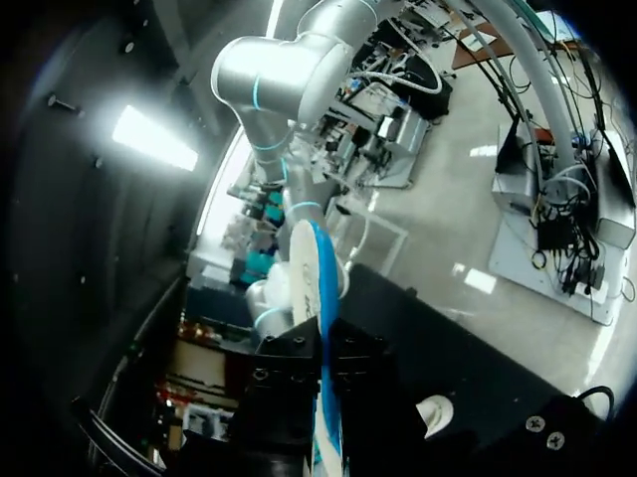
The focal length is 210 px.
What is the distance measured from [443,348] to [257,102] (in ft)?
1.784

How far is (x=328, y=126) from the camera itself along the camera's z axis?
3.459 meters

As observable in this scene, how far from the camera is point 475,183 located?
109.9cm

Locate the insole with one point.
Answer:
(321, 288)

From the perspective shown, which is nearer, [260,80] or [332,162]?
[260,80]

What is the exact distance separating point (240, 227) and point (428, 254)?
4532mm

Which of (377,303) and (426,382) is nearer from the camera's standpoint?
(426,382)

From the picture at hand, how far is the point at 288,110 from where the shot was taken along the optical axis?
0.233 meters

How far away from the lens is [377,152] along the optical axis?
2.094 meters

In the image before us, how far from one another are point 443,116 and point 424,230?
1.185m

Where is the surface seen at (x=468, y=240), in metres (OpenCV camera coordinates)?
(0.871, -0.022, 1.063)

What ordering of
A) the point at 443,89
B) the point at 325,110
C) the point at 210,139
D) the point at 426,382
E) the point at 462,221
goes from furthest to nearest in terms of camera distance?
the point at 210,139 > the point at 443,89 > the point at 462,221 > the point at 426,382 > the point at 325,110

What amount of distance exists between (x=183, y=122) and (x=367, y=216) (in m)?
3.396

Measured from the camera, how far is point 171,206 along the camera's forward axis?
3.733 m

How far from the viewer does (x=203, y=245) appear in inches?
186.82

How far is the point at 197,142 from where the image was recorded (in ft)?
11.204

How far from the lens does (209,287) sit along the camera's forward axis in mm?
1672

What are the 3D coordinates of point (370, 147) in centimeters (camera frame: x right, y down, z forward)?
(49.6, -104.6, 205.8)
